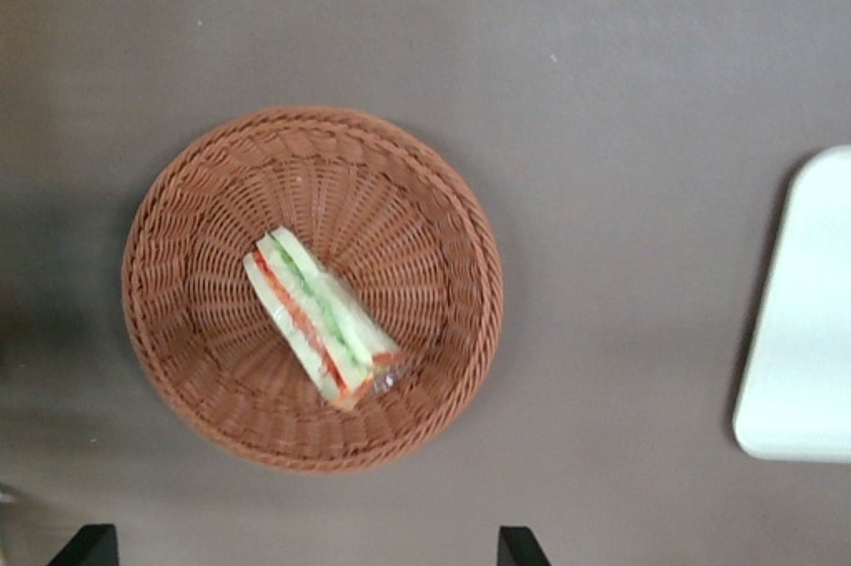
**Question:** If someone accidentally deleted half the image and the part of the basket at x=182, y=372 survived, which half went, right or left?
**Answer:** Right.

**Question:** If the basket at x=182, y=372 slid sideways at a constant speed, which way, left or right, would get it out of the photo later?
**Answer:** Right.

